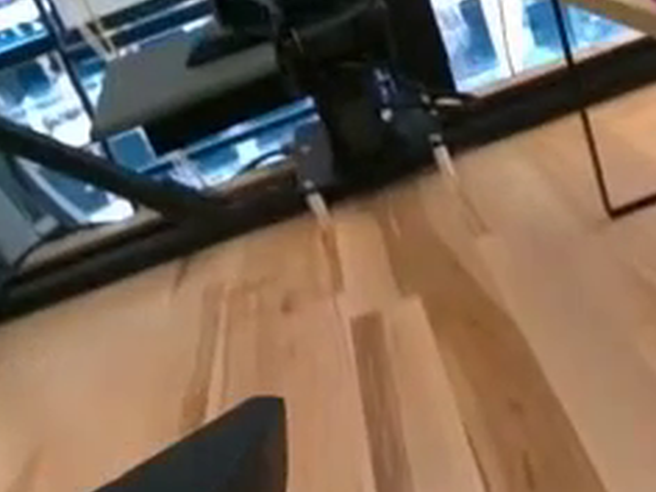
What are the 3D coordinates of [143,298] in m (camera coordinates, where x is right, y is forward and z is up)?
(-0.138, 0.707, -0.041)

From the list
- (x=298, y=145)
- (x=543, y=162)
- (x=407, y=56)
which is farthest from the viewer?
(x=407, y=56)

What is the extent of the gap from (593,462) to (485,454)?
0.164 feet

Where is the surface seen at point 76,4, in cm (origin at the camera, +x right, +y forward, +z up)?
(-89.9, 342.3, 87.5)

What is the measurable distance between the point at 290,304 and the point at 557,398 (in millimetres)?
243

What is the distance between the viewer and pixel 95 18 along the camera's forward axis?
3.420 metres

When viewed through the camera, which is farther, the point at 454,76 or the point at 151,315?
the point at 454,76

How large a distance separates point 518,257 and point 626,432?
19.2 centimetres

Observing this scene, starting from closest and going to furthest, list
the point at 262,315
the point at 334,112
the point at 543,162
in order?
the point at 262,315 → the point at 543,162 → the point at 334,112

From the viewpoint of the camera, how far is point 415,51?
1.120 m

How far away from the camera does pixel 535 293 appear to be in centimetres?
48.5

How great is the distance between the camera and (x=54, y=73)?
3563mm

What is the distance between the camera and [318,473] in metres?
0.412

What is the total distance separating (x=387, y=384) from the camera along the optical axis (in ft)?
1.508

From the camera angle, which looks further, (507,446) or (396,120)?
(396,120)

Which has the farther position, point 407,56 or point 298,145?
point 407,56

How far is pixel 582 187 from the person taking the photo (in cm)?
59.1

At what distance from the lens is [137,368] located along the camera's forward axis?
595 millimetres

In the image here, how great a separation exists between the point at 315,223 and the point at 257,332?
168 millimetres

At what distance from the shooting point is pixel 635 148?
616 millimetres

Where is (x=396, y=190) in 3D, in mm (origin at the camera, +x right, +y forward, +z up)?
(56, 722, 44)

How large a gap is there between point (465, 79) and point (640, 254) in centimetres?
68.9

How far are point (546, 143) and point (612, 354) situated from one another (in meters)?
0.319
